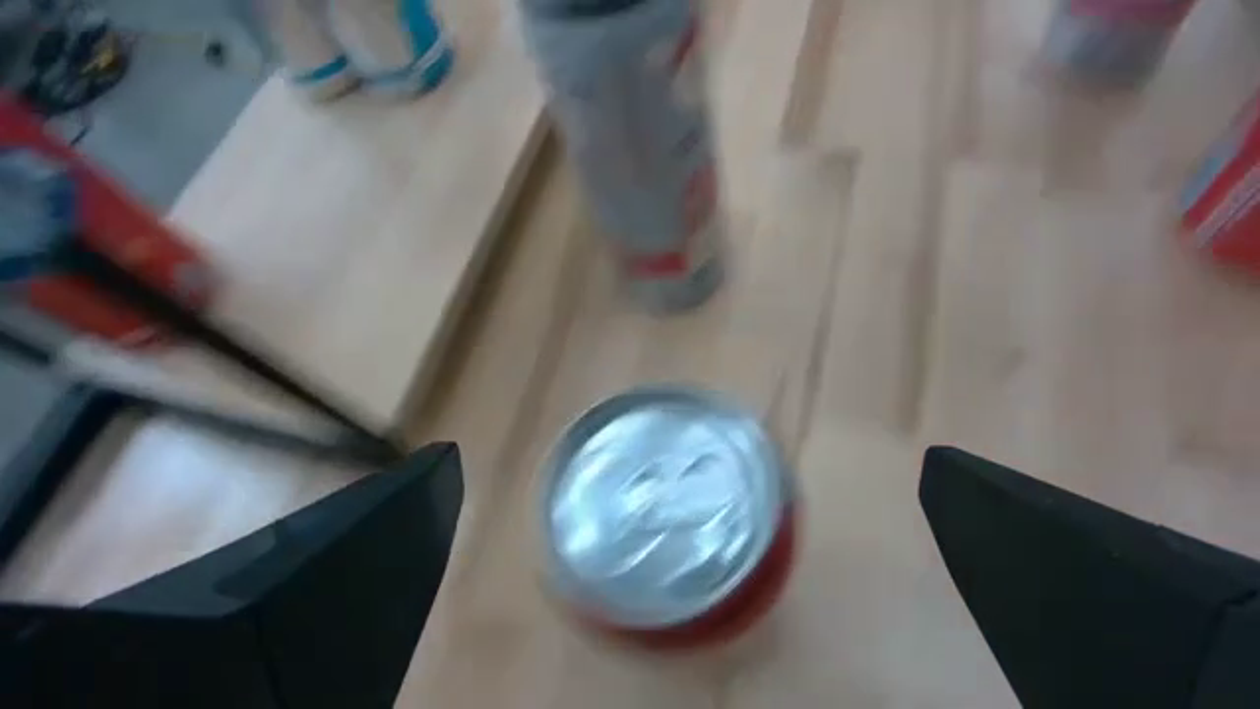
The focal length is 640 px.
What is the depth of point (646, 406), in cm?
15.5
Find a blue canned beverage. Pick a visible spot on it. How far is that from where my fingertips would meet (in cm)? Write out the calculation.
Where the fingertips would meet: at (694, 472), depth ~ 11.0 cm
Blue canned beverage: at (390, 36), depth ~ 32.8 cm
Ahead = object depth - fingertip depth = 32.8 - 11.0 = 21.8 cm
Right of the fingertips ~ -13.7 cm
Down from the fingertips ~ -18.7 cm
Total distance = sqrt(ahead**2 + right**2 + down**2) = sqrt(21.8**2 + (-13.7)**2 + (-18.7)**2) = 31.8 cm
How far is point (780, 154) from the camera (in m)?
0.343
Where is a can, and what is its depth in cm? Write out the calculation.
Pixel: (672, 505)
Edges: (670, 386), (670, 646)
Size in pixels = 646 - 386 = 260 px
Physical size ~ 5.8 cm
Depth = focal length * physical size / size in pixels = 640 * 5.8 / 260 = 14.3 cm
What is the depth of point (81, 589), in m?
0.298
